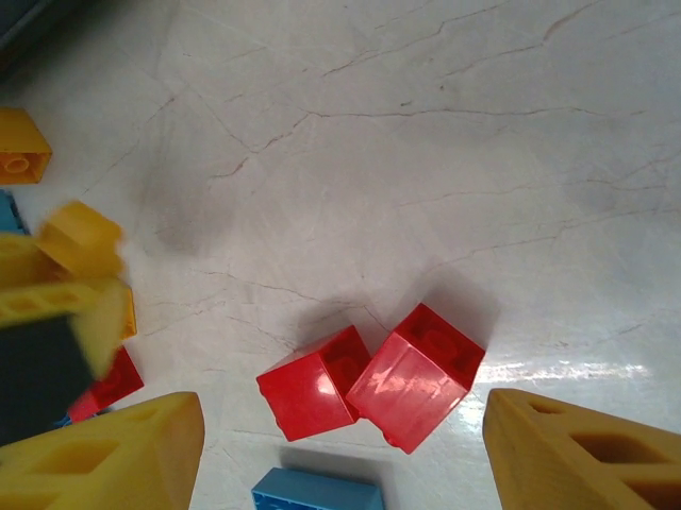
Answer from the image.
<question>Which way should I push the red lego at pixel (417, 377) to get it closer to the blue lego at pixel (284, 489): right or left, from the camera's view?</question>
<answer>left</answer>
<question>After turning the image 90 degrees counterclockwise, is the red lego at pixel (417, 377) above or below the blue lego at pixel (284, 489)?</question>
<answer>above</answer>
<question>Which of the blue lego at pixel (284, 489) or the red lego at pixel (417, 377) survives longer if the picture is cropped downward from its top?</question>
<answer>the blue lego</answer>
